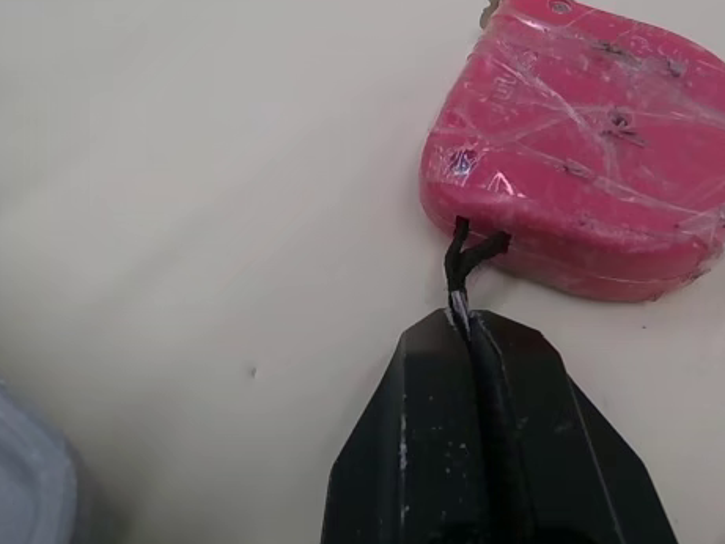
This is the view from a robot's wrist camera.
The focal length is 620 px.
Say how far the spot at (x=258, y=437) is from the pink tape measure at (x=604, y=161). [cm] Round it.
roughly 7 centimeters
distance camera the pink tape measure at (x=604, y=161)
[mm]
The camera is 100 millimeters from the pink tape measure at (x=604, y=161).
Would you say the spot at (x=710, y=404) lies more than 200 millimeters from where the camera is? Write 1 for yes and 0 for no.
0
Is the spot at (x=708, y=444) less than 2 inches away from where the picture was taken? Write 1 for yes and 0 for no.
0
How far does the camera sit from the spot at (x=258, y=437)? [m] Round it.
The depth is 0.09 meters.
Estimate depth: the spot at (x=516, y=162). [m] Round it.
The spot at (x=516, y=162) sits about 0.10 meters away.
